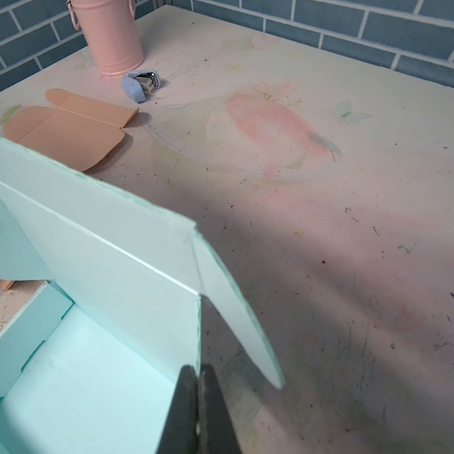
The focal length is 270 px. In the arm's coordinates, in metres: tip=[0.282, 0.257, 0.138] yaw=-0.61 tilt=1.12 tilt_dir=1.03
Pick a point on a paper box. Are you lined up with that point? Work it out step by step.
Paper box: at (68, 386)
Where the gripper would land if lowered vertically: (215, 414)
Error right in the image ≈ -0.116 m
Error up in the image ≈ 0.019 m
Image right, in the arm's axes = (cos(yaw), sin(yaw)) = (cos(-0.61), sin(-0.61)) = (0.820, -0.573)
Image up, in the arm's axes = (-sin(yaw), cos(yaw)) = (0.573, 0.820)
Move = error right × image right + error up × image up = -0.116 × (0.820, -0.573) + 0.019 × (0.573, 0.820) = (-0.084, 0.082) m
New position = tip + move = (0.282, 0.257) + (-0.084, 0.082) = (0.198, 0.339) m
Length of the move = √((-0.084)² + 0.082²) = 0.117 m
Lined up (within 0.02 m)? 0.117 ≥ 0.02, so no
